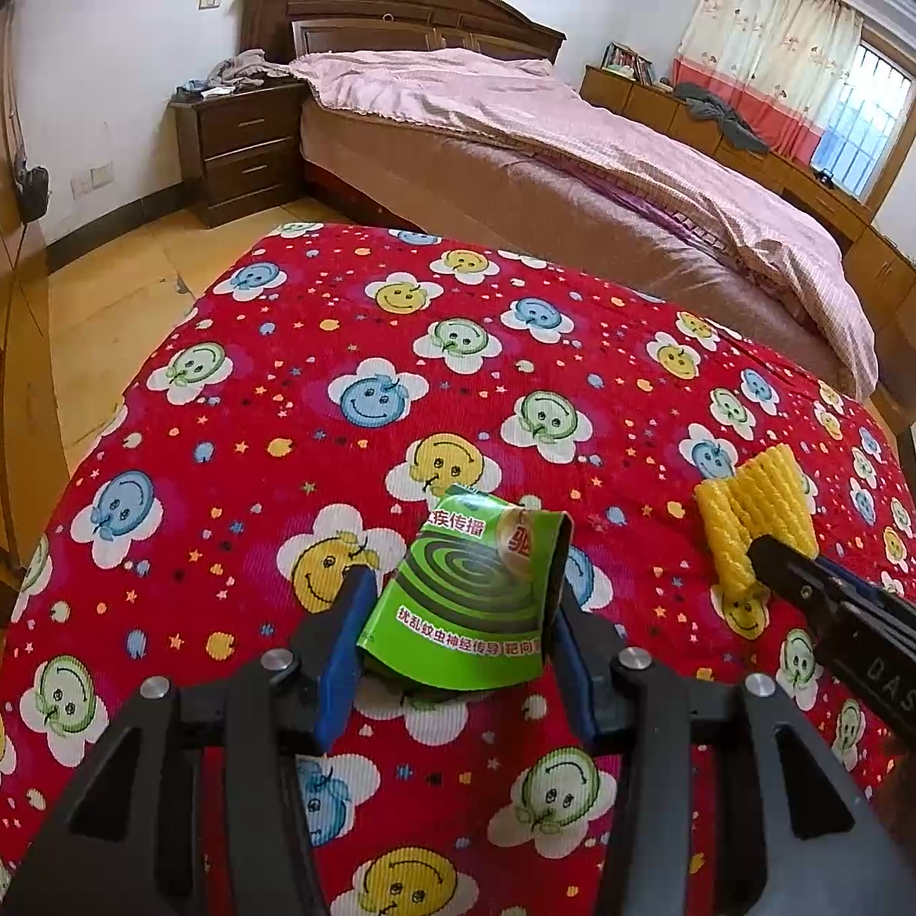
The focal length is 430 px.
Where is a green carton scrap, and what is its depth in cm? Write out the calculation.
Location: (474, 605)
Edge pixels: (395, 573), (554, 616)
Span in the image = sqrt((554 - 395)**2 + (616 - 573)**2) = 165 px
Physical span ~ 4.1 cm
Depth = focal length * physical span / span in the image = 430 * 4.1 / 165 = 10.7 cm
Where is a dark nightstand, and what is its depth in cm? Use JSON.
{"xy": [242, 155], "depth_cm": 107.7}
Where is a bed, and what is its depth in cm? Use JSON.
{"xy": [537, 163], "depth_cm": 79.7}
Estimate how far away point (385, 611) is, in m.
0.099
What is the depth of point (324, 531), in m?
0.136
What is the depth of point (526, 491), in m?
0.161
